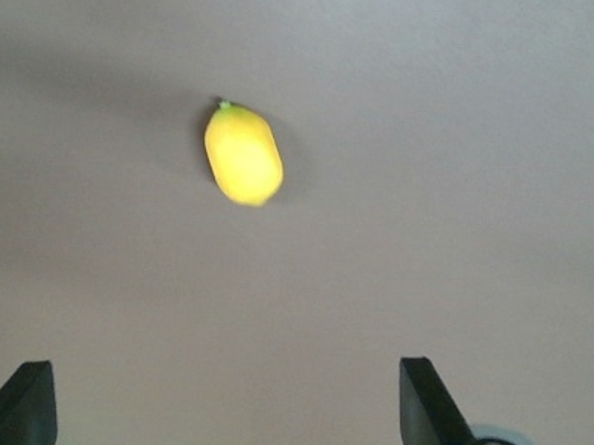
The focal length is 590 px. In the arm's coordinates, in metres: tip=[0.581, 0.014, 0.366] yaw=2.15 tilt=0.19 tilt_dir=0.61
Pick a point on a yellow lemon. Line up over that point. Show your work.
Yellow lemon: at (241, 147)
Where the gripper would land: (247, 94)
Offset right in the picture ≈ -0.004 m
Offset up in the picture ≈ -0.032 m
Picture right, in the arm's axes = (cos(yaw), sin(yaw)) = (cos(2.15), sin(2.15)) = (-0.547, 0.837)
Picture up, in the arm's axes = (-sin(yaw), cos(yaw)) = (-0.837, -0.547)
Move = offset right * picture right + offset up * picture up = -0.004 * (-0.547, 0.837) + (-0.032) * (-0.837, -0.547) = (0.029, 0.014) m
New position = tip + move = (0.581, 0.014) + (0.029, 0.014) = (0.610, 0.028) m
Distance to move = sqrt(0.029^2 + 0.014^2) = 0.032 m
Lined up before the move (within 0.02 m)? 0.032 >= 0.02, so no
